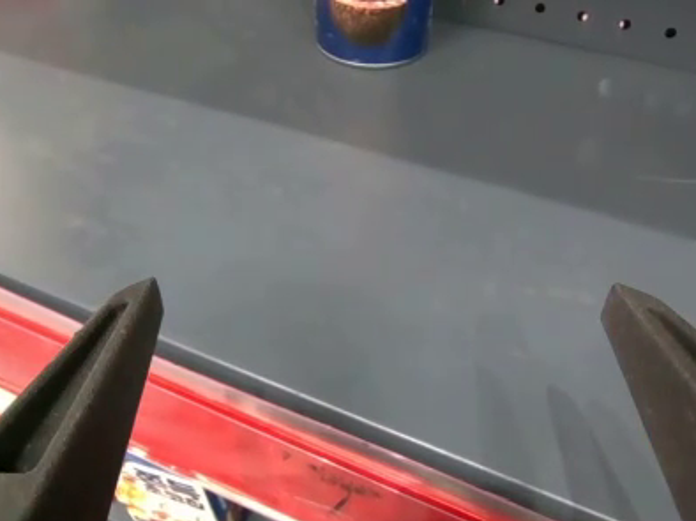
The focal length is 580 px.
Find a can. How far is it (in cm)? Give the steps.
Pixel: (373, 32)
Endpoints: (317, 33), (428, 33)
Span in pixels = 428 − 317 = 111 px
Real span ≈ 6.3 cm
Distance = focal length × real span / span in pixels = 580 × 6.3 / 111 = 32.9 cm
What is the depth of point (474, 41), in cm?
34.3
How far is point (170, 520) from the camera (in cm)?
51.1
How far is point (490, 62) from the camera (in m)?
0.33
